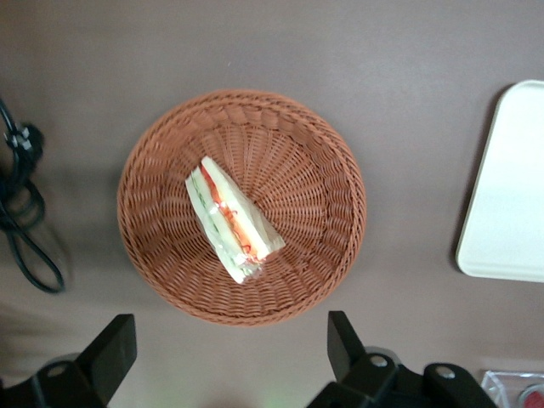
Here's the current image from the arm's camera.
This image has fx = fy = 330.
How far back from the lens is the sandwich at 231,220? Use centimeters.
34.8 cm

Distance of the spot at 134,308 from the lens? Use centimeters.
47.9 cm

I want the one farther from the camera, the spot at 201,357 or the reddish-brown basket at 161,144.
the spot at 201,357

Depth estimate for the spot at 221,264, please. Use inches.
17.7 in

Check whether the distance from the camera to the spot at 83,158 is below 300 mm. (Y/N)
N

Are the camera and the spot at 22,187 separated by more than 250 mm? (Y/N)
Y

